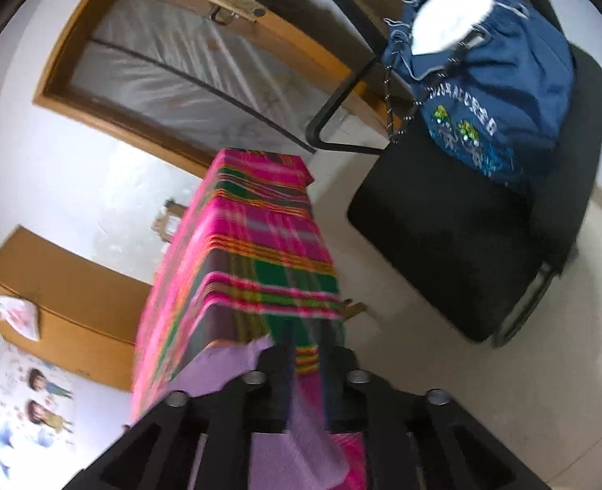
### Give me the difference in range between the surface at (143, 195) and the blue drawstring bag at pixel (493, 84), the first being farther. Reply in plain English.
It's 1.16m farther away.

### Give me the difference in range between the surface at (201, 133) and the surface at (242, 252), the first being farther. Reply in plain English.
It's 1.18m farther away.

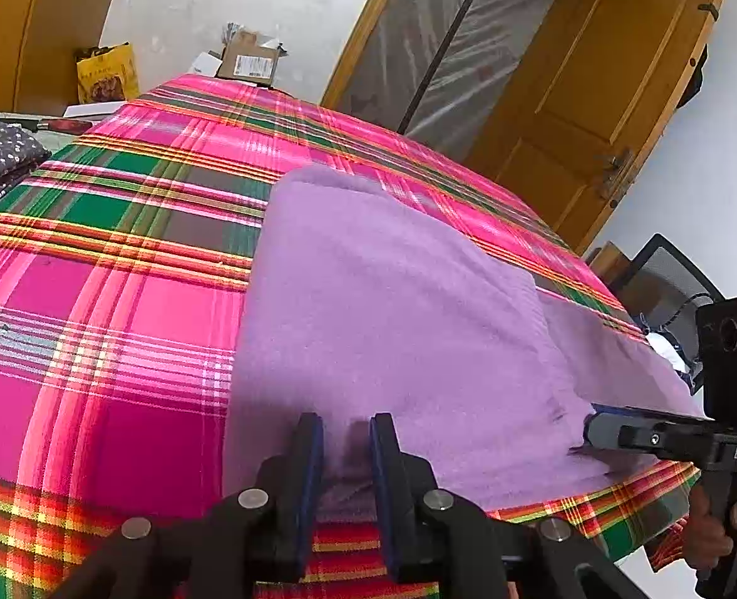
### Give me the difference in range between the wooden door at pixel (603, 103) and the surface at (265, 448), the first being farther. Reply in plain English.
It's 0.90m farther away.

